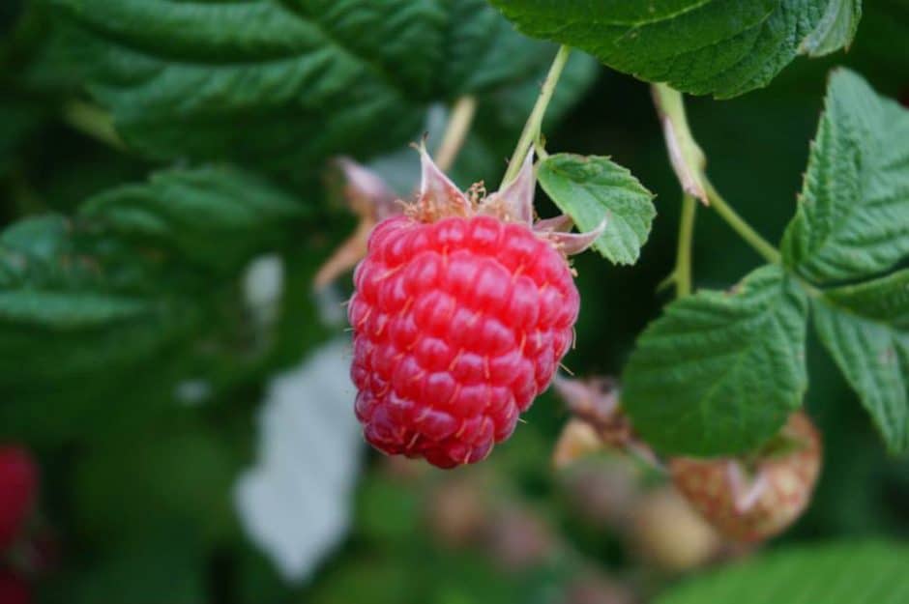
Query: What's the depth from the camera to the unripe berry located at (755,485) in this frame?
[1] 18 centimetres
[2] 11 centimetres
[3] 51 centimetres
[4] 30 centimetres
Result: 1
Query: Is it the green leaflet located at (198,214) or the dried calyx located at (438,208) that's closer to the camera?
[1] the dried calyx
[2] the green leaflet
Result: 1
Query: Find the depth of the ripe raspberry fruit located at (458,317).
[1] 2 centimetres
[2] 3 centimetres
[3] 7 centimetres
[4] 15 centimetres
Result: 4
